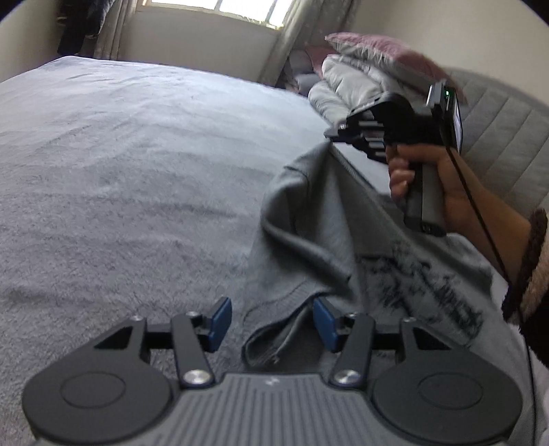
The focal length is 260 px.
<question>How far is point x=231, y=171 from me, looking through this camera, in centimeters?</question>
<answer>33.0</answer>
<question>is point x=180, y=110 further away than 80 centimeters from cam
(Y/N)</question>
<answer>N</answer>
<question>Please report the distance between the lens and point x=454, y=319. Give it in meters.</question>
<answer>0.251</answer>
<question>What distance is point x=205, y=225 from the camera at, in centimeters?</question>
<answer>23.4</answer>
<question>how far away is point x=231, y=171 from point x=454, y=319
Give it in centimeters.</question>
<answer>34.8</answer>
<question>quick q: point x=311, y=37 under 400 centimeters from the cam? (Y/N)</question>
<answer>Y</answer>
